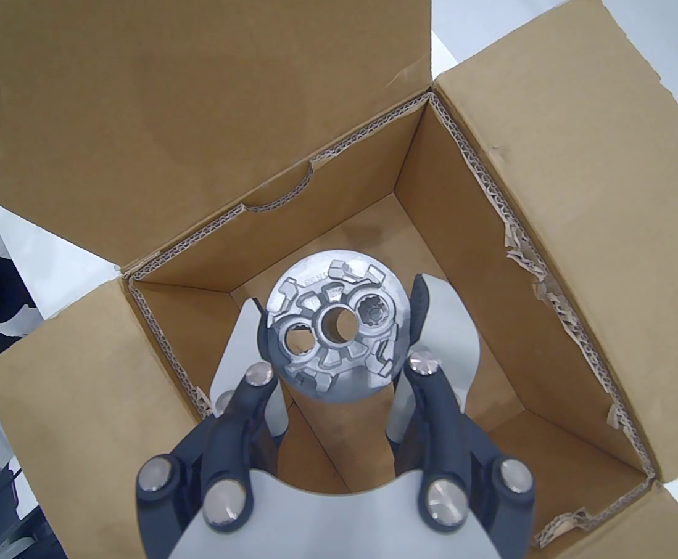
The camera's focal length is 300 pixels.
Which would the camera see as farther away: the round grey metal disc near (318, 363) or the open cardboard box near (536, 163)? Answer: The open cardboard box
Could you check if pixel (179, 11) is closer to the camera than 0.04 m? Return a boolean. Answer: False
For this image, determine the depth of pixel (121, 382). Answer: 0.185 m
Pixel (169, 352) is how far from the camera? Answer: 0.196 m
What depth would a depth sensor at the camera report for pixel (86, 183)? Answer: 0.134 m
